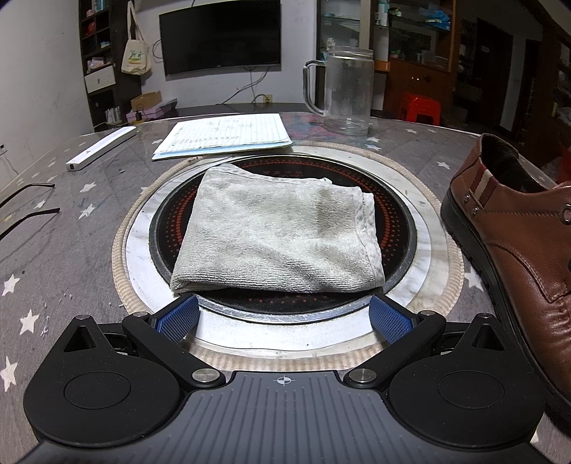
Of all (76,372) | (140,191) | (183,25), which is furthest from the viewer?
(183,25)

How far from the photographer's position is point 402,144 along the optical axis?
1.183ft

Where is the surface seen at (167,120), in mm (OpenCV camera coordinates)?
(-238, -232, 471)

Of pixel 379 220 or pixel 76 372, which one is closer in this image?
pixel 76 372

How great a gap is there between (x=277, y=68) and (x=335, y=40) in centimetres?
57.9

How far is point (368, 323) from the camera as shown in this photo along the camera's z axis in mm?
139

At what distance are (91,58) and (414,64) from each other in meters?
2.79

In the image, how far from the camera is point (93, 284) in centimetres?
15.2

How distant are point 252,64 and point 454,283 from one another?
2253 millimetres

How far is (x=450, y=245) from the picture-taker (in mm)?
188

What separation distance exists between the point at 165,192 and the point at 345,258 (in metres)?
0.19

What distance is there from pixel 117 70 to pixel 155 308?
7.827 feet

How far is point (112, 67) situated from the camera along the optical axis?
1.50 meters

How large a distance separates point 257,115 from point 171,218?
30.6 cm

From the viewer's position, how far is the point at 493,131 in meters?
3.15

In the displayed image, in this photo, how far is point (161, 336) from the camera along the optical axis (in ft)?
0.25

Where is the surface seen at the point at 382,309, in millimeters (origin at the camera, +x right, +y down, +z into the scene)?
(47, 36, 118)

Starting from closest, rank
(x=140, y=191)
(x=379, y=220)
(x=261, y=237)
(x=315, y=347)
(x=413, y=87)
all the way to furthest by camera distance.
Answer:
(x=315, y=347) → (x=261, y=237) → (x=379, y=220) → (x=140, y=191) → (x=413, y=87)

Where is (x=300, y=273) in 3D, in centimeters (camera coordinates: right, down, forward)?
(1.0, 2.3, 15.7)

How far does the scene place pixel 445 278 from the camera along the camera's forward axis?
0.16m

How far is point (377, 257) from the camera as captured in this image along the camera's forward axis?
0.15 m

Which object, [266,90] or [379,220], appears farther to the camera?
[266,90]

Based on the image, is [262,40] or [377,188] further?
[262,40]
